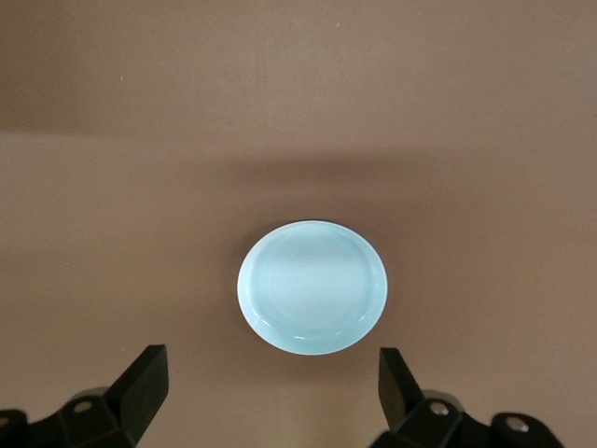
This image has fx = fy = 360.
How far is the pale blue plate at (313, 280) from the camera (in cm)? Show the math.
Actual size ~ 18.5 cm
Edge pixels: (238, 287), (386, 287)
Apparent size = 386 - 238 = 148 px
Depth = focal length * actual size / apparent size = 360 * 18.5 / 148 = 45.0 cm
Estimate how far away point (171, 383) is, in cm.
51.1
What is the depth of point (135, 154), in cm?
42.0
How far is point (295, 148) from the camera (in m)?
0.414
